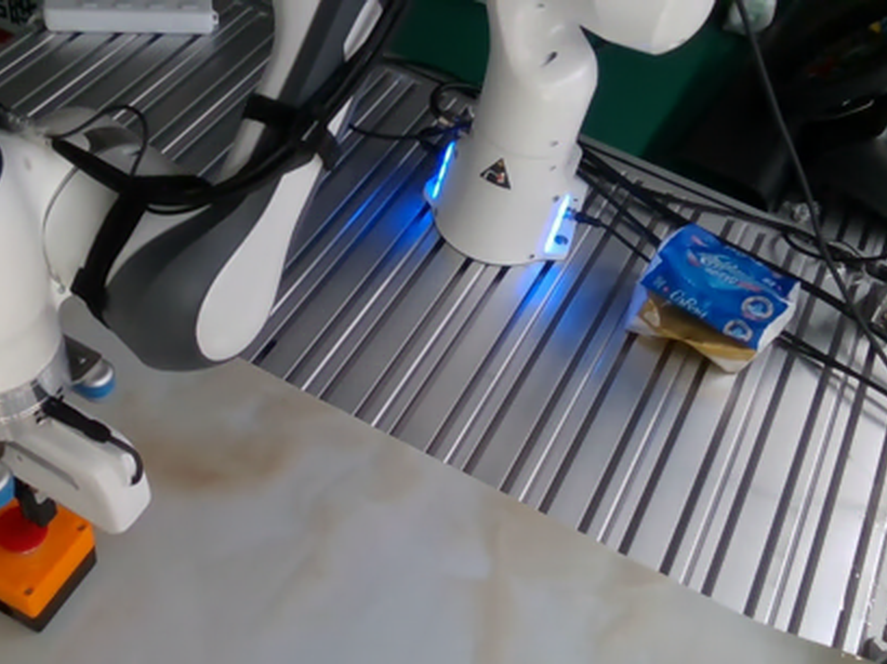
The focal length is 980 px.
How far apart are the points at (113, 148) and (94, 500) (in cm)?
21.7
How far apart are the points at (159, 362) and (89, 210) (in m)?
0.09
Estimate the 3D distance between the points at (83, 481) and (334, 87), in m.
0.28
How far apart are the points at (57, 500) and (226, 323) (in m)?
0.21
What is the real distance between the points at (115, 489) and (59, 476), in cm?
4.2
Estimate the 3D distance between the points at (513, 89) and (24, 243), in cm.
61.3
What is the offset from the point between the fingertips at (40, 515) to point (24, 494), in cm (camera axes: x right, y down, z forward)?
0.3, -2.1, -4.4
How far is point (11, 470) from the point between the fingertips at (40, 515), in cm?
10.3
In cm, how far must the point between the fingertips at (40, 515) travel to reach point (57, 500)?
11.2
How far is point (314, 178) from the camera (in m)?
0.54
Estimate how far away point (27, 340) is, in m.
0.55
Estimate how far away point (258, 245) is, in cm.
52.0
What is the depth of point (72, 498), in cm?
63.1
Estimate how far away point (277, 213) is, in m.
0.52
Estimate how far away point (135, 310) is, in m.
0.51
